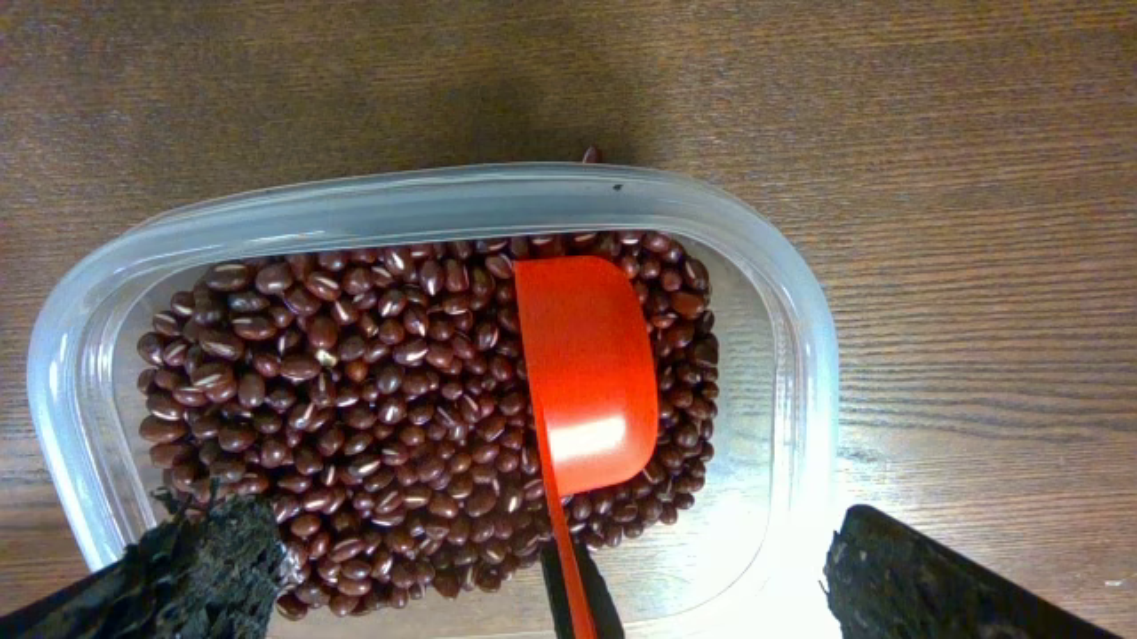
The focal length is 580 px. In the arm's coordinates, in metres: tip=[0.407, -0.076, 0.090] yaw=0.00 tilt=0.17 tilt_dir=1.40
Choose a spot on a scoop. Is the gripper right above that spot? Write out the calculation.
Scoop: at (587, 345)
Spot straight below the gripper: (559, 440)
Gap right in the image ≈ 0.006 m
Gap up in the image ≈ 0.019 m
Image right, in the arm's axes = (cos(yaw), sin(yaw)) = (cos(0.00), sin(0.00)) = (1.000, 0.000)
Image up, in the arm's axes = (-sin(yaw), cos(yaw)) = (0.000, 1.000)
Move = gap right × image right + gap up × image up = 0.006 × (1.000, 0.000) + 0.019 × (0.000, 1.000) = (0.006, 0.019) m
Goal = tip + move = (0.407, -0.076) + (0.006, 0.019) = (0.413, -0.057) m
Length of the move = √(0.006² + 0.019²) = 0.01992 m
Lined up (within 0.02 m)? 0.01992 < 0.02, so yes
